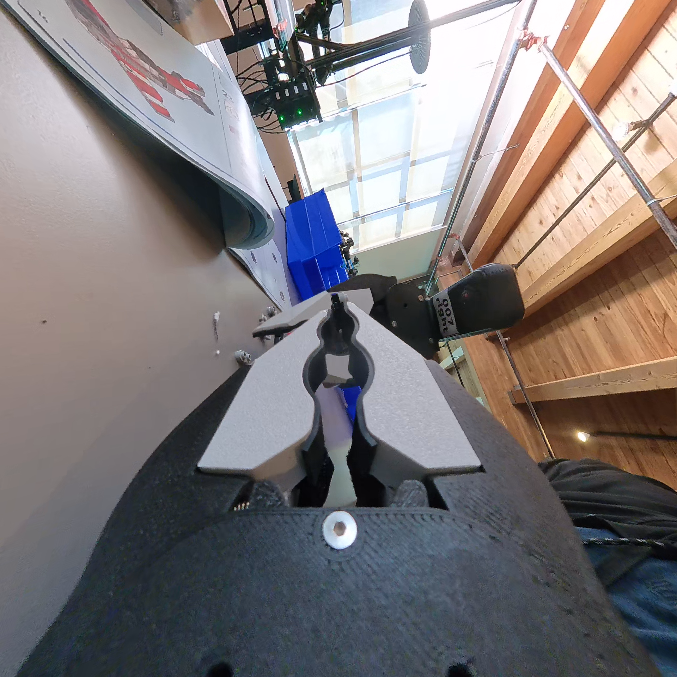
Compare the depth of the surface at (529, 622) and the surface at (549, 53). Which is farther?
surface at (549, 53)
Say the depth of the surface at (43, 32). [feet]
0.3
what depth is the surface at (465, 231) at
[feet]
15.6
